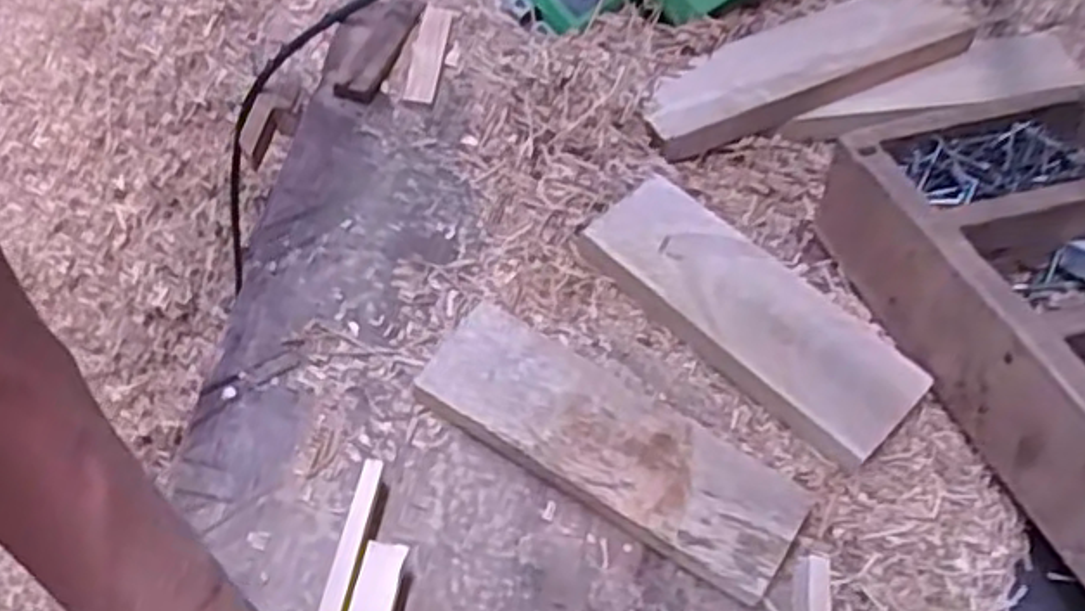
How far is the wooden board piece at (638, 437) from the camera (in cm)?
50.0
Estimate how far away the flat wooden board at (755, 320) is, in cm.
55.1
